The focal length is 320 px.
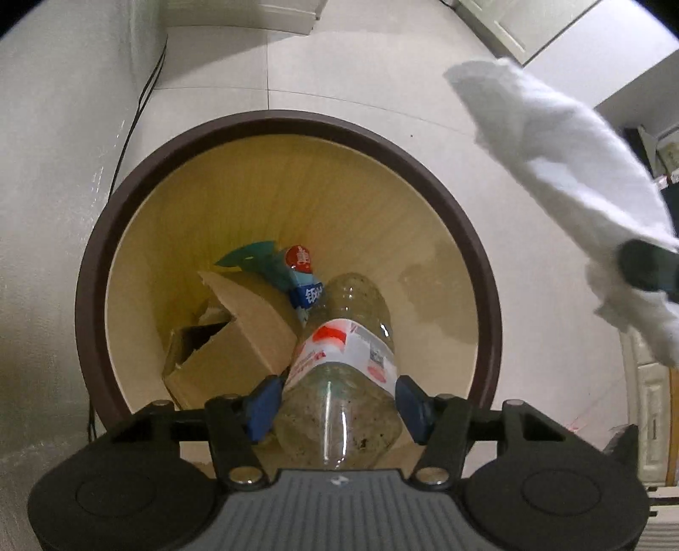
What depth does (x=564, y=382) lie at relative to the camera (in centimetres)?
61.3

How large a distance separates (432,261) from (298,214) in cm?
10.7

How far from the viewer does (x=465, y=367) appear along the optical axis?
7.96 inches

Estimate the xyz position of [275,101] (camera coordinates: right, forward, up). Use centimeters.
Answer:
(-11.9, 49.5, 39.2)

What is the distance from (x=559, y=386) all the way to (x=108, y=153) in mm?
962

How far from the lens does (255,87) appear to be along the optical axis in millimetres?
488

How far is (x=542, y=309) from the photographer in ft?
2.08

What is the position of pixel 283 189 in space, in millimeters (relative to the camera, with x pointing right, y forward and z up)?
(-40, 216, 87)

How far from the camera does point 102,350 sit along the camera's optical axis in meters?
0.11

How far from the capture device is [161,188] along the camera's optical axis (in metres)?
0.14

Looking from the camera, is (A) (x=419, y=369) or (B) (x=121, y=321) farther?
(A) (x=419, y=369)

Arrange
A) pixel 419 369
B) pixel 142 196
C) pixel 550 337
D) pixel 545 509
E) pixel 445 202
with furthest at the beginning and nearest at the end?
pixel 550 337
pixel 419 369
pixel 445 202
pixel 142 196
pixel 545 509

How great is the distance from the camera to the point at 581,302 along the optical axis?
2.404 ft

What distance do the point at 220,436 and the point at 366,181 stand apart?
19.7 cm

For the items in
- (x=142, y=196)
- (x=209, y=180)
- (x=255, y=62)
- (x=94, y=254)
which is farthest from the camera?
(x=255, y=62)

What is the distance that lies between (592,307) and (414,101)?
31.76 inches

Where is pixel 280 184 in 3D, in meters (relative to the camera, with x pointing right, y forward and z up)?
(-0.041, 0.212, 0.089)

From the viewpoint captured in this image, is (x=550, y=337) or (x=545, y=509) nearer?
(x=545, y=509)

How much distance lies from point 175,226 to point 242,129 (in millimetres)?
72

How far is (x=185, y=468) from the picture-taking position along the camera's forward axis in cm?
6.0

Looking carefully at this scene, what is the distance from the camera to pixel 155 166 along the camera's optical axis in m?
0.13

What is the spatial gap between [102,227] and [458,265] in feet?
0.72

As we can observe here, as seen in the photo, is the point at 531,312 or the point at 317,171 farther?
the point at 531,312
